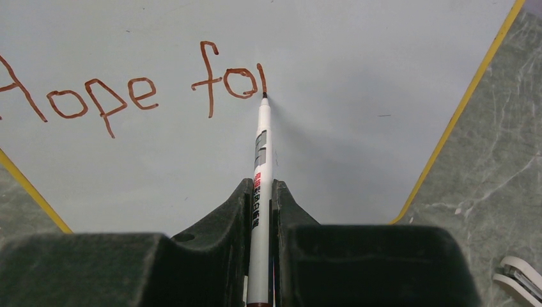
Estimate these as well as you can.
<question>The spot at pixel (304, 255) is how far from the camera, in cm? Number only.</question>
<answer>3.3</answer>
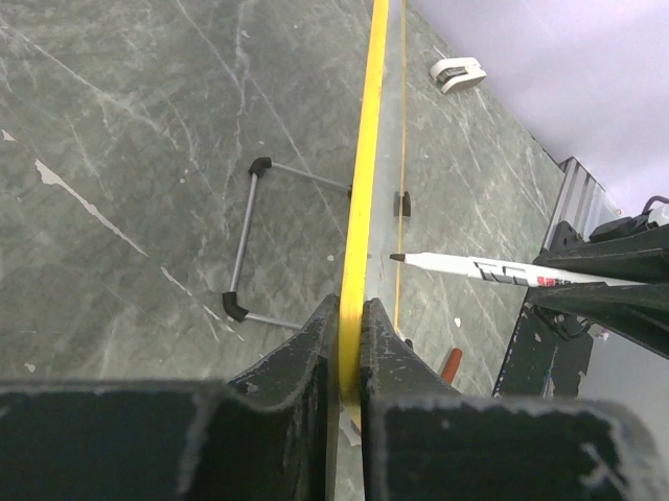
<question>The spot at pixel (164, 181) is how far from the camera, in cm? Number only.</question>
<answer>37.7</answer>
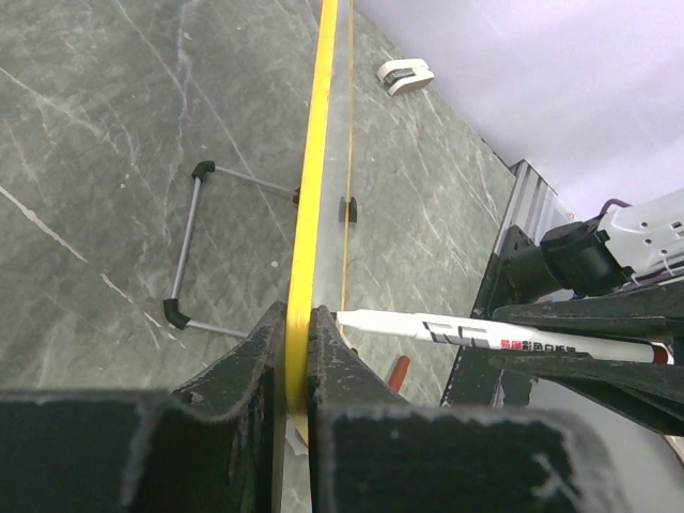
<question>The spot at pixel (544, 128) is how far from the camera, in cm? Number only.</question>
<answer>78.9</answer>
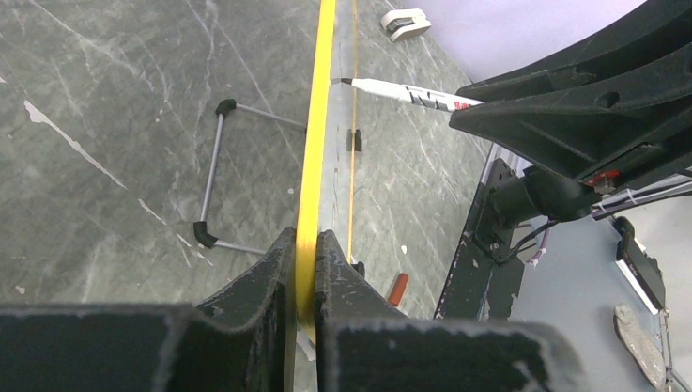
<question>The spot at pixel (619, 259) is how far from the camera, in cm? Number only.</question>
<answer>84.9</answer>
